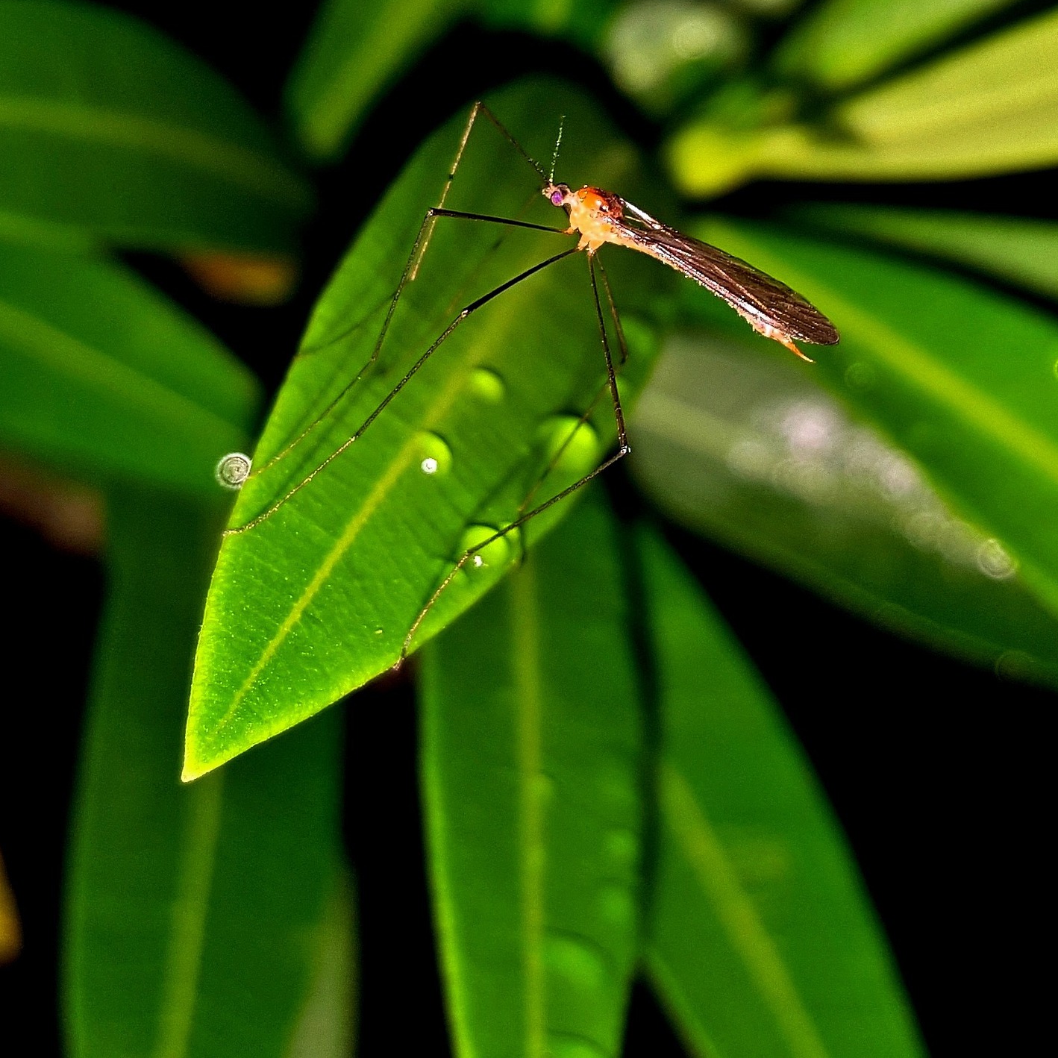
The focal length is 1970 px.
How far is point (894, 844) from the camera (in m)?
0.136
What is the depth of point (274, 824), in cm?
11.4
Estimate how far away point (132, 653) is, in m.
0.117
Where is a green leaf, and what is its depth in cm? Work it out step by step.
Position in the image: (428, 436)
Edges: (204, 769), (600, 116)
Apparent size = sqrt((600 - 204)^2 + (769 - 116)^2) = 764 px
Real size: about 3.8 cm
Depth = focal length * real size / apparent size = 1970 * 3.8 / 764 = 9.8 cm
